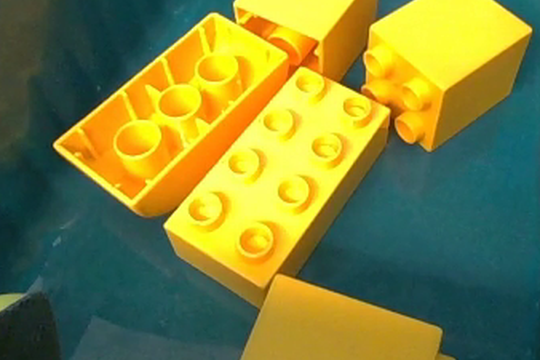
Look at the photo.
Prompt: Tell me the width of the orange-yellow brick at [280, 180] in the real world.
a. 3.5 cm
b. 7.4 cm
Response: a.

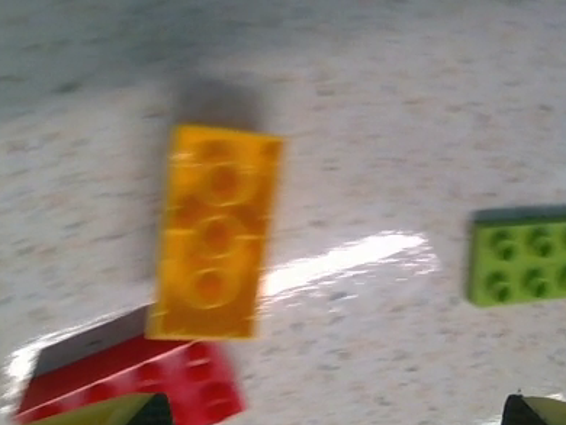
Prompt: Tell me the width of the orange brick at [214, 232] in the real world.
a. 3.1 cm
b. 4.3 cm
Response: a.

